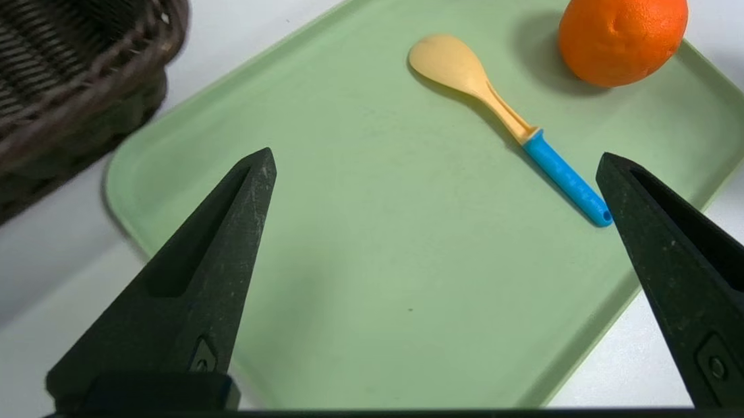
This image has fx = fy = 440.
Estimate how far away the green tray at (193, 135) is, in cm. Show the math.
True size ≈ 27.6 cm
Edge pixels: (329, 11), (575, 368)
Size in the image = √((575 − 329)² + (368 − 11)²) = 434 px
Depth = focal length × true size ÷ size in the image = 440 × 27.6 ÷ 434 = 28.0 cm
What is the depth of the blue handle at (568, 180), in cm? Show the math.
True size ≈ 7.5 cm
Edge pixels: (531, 137), (608, 225)
Size in the image = √((608 − 531)² + (225 − 137)²) = 117 px
Depth = focal length × true size ÷ size in the image = 440 × 7.5 ÷ 117 = 28.2 cm
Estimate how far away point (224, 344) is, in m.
0.086
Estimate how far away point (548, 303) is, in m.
0.266
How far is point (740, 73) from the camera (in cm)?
34.8
